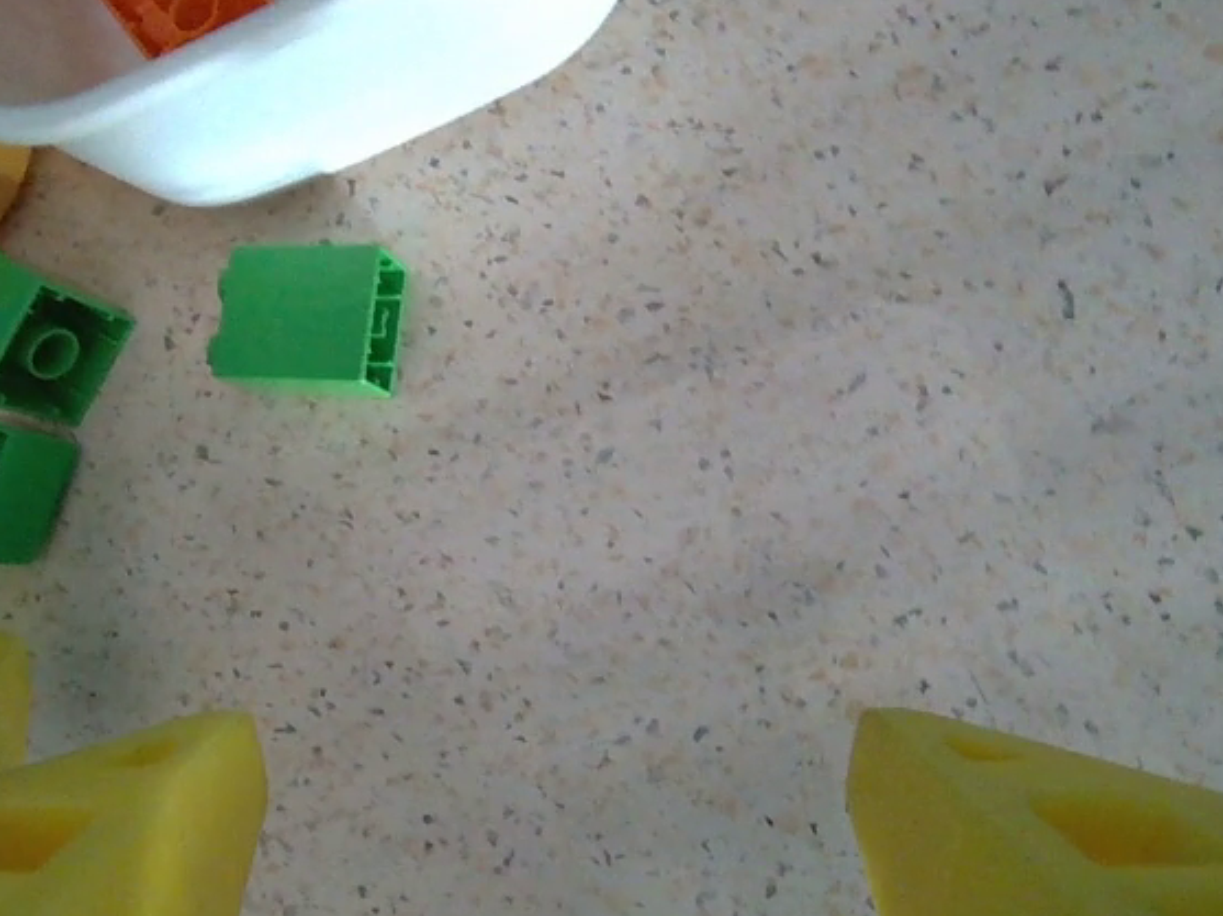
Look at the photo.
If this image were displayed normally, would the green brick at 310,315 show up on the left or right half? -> left
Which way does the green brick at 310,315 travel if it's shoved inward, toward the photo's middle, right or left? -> right
